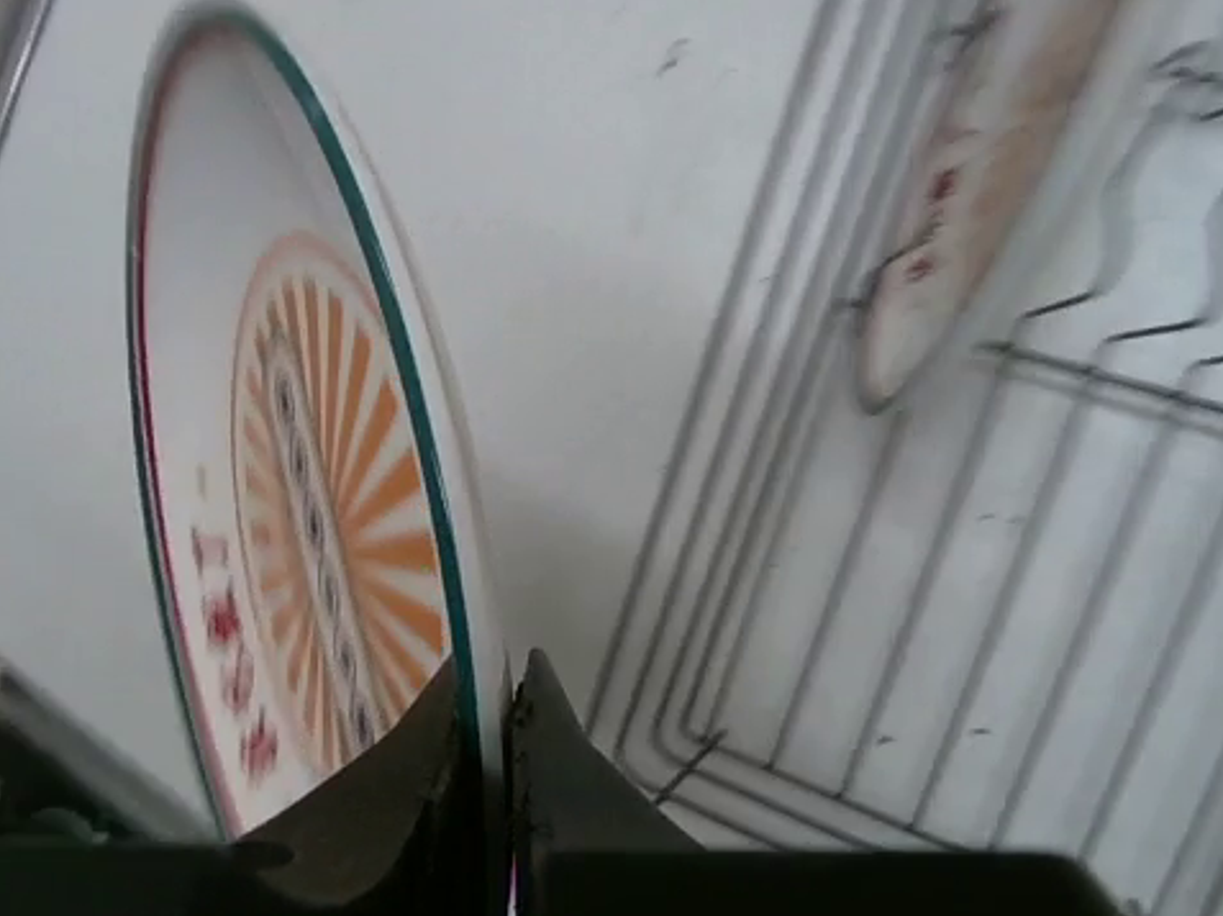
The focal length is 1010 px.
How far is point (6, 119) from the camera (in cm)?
59.8
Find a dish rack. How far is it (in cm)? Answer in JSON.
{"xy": [1037, 606], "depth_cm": 40.6}
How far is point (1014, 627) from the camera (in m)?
0.410
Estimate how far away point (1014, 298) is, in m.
0.404
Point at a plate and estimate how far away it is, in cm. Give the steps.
Location: (985, 144)
Edges: (935, 123), (1075, 192)
Apparent size = sqrt((1075 - 935)**2 + (192 - 123)**2) = 156 px
Real size ~ 6.2 cm
Depth = focal length * real size / apparent size = 1010 * 6.2 / 156 = 40.1 cm
